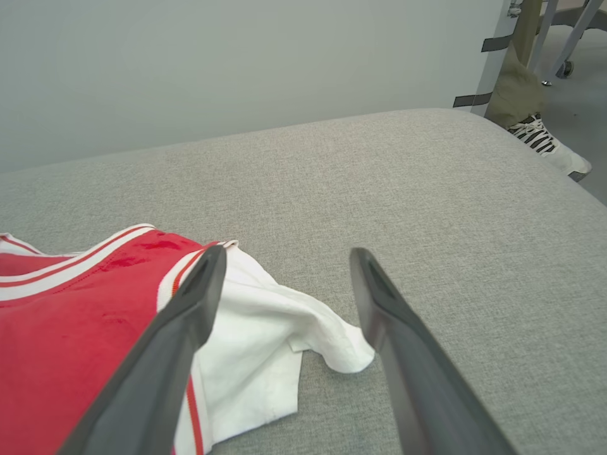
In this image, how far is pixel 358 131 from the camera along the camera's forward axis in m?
0.381

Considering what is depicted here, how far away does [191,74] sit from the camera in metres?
0.490

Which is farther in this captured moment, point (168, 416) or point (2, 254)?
point (2, 254)

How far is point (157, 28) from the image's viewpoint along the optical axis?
430mm

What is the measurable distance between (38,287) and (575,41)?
1853mm

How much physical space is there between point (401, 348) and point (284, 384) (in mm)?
115

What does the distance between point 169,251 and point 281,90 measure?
409mm

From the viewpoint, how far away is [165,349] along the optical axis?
6.6cm

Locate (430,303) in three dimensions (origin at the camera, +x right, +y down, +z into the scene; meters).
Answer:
(0.082, 0.049, 0.208)

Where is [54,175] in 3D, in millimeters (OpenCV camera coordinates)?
(-299, -62, 345)

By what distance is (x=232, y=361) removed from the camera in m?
0.159

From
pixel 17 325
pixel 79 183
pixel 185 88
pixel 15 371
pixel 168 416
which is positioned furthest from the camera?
pixel 185 88

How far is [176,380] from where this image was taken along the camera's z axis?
0.214ft

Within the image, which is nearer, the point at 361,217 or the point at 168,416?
the point at 168,416

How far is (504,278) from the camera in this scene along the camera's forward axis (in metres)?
0.221

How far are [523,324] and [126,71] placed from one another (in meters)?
0.575

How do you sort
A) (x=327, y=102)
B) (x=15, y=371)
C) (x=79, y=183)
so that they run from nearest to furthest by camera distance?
(x=15, y=371) → (x=79, y=183) → (x=327, y=102)

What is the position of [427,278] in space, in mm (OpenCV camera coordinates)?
(85, 35, 221)

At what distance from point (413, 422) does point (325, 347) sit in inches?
4.35

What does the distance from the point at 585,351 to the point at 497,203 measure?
12.9 cm

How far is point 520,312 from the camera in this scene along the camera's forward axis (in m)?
0.204

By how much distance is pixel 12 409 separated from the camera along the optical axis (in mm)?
119

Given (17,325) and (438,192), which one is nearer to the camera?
(17,325)
